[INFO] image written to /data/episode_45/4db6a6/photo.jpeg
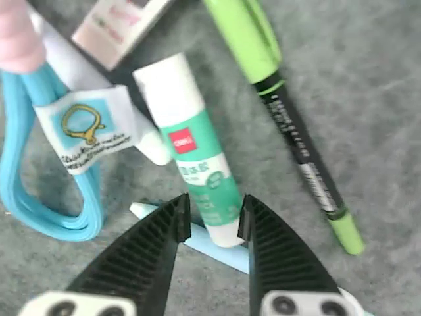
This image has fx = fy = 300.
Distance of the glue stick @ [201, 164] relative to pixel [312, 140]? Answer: 0.050 metres
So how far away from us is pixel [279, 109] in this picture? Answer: 0.120 metres
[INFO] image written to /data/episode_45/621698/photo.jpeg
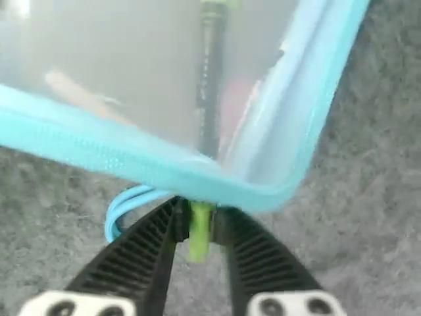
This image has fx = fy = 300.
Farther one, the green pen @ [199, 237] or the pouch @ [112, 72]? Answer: The pouch
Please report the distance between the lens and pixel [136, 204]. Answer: 0.210 metres
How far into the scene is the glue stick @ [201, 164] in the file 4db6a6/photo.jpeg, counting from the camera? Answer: 0.117 metres
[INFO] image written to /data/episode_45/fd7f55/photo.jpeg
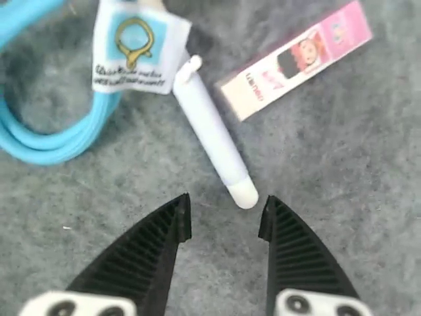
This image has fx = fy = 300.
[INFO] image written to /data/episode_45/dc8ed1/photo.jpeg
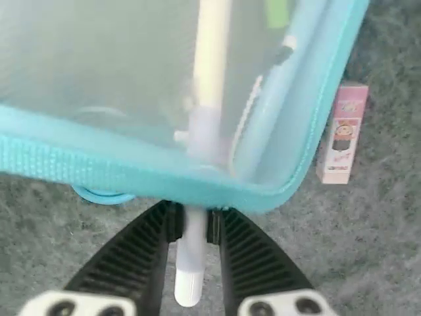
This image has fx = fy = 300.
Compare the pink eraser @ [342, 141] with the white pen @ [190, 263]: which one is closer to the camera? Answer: The white pen
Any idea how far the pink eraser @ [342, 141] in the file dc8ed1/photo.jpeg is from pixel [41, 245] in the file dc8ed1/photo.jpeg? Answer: 0.220 metres
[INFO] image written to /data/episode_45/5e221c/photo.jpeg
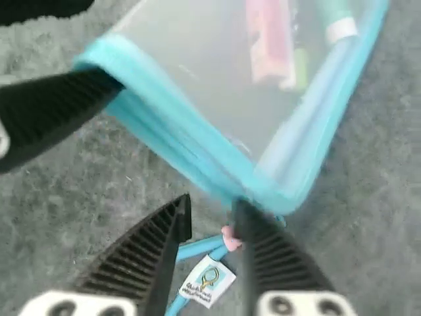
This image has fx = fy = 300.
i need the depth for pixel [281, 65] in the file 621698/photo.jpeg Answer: 0.180 metres
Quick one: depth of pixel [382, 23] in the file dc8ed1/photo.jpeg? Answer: 0.171 metres
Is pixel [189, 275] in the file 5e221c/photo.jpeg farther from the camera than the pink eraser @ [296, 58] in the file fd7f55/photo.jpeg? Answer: Yes
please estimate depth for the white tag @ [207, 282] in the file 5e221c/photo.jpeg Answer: 0.200 metres
